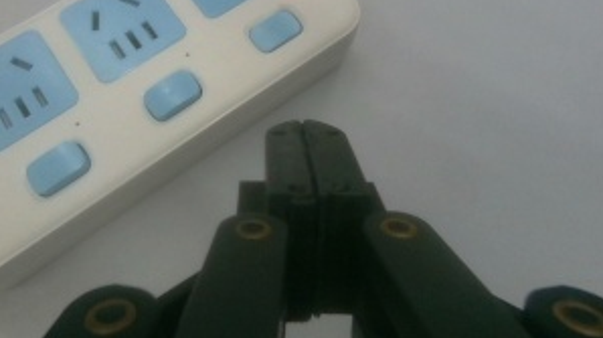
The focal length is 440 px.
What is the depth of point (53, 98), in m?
0.143
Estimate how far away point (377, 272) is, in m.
0.067
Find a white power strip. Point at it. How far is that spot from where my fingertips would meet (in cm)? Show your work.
Where the fingertips would meet: pixel (296, 161), depth ≈ 11.2 cm
White power strip: pixel (9, 152), depth ≈ 13.7 cm
Ahead = object depth - fingertip depth = 13.7 - 11.2 = 2.5 cm
Right of the fingertips ≈ -8.8 cm
Down from the fingertips ≈ -0.1 cm
Straight-line distance = √(ahead² + right² + down²) = √(2.5² + (-8.8)² + (-0.1)²) = 9.1 cm
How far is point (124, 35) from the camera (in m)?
0.151
